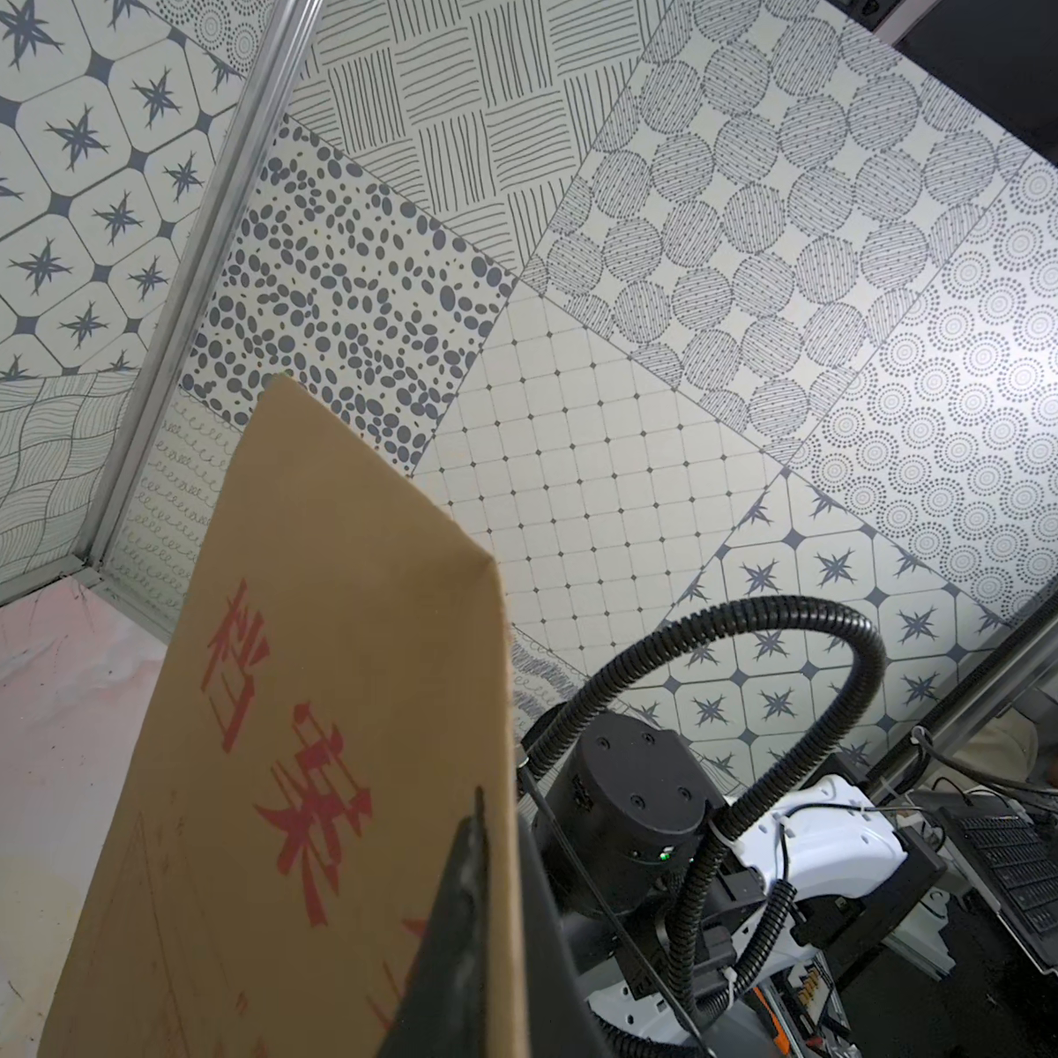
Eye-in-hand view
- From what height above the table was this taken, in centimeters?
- 59.5 centimetres
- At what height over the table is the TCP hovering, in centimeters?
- 52.6 centimetres
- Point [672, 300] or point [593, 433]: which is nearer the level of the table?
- Point [593, 433]
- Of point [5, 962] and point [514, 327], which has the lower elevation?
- Point [5, 962]
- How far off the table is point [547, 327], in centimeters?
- 57.3 centimetres
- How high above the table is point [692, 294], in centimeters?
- 68.1 centimetres
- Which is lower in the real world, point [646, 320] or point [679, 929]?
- Point [679, 929]
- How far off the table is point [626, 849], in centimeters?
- 44.9 centimetres
